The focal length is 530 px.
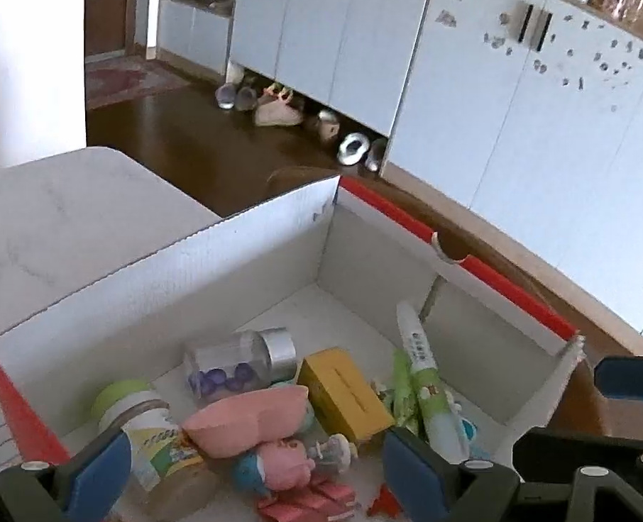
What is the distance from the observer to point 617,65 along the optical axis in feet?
4.66

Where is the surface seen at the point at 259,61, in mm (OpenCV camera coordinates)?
(-273, -953, 2401)

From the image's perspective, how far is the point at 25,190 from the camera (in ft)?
1.57

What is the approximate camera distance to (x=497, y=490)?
0.09 m

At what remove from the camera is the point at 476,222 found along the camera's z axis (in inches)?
78.12

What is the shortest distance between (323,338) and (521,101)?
5.160 ft

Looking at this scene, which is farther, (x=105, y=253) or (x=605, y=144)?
(x=605, y=144)

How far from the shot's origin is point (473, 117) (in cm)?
182.9

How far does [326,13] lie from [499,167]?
3.074ft

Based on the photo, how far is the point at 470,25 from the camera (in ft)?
5.56

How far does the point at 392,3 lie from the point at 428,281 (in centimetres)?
178.1

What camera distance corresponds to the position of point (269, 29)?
2.28 m

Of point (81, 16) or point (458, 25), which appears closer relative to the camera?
point (81, 16)

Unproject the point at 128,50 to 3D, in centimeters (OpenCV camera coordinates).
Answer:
(-109.6, -127.7, 283.8)

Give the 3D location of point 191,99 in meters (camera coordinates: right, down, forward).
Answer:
(-0.625, -0.815, 2.522)

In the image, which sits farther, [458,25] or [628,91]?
[458,25]

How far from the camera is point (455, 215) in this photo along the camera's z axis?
80.14 inches

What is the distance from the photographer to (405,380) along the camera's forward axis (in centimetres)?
35.1

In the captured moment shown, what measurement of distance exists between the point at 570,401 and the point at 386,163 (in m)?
1.83

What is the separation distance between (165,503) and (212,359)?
0.10m

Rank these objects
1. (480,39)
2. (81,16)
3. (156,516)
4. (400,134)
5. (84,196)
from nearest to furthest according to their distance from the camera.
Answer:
(156,516) < (84,196) < (81,16) < (480,39) < (400,134)

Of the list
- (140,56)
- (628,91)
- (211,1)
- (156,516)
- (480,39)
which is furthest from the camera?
(140,56)

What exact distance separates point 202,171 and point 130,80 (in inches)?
37.51
